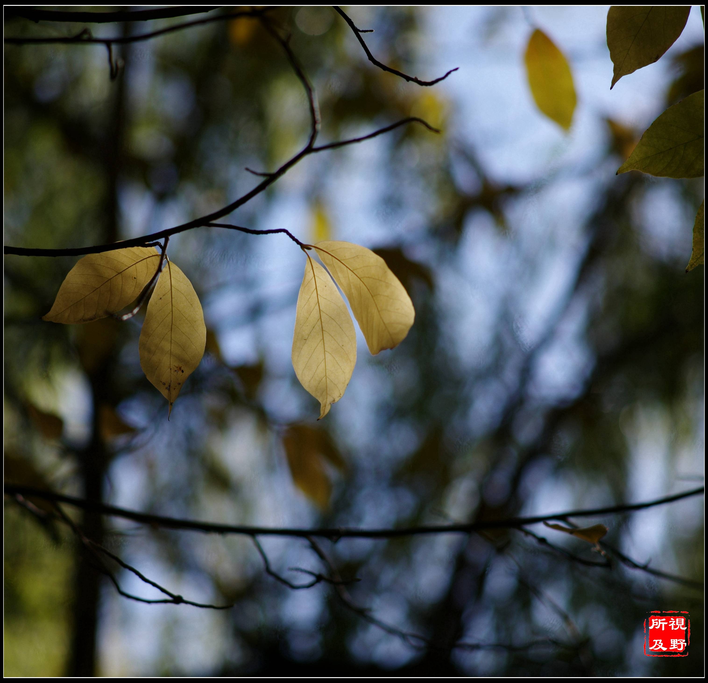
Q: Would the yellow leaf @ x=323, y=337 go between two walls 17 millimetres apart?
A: nope
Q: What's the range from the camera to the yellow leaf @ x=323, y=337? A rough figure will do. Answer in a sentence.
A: From the viewpoint of this photo, the yellow leaf @ x=323, y=337 is 289 millimetres away.
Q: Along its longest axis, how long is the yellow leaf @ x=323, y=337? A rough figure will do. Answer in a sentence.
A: Taking its longest dimension, the yellow leaf @ x=323, y=337 measures about 78 millimetres.
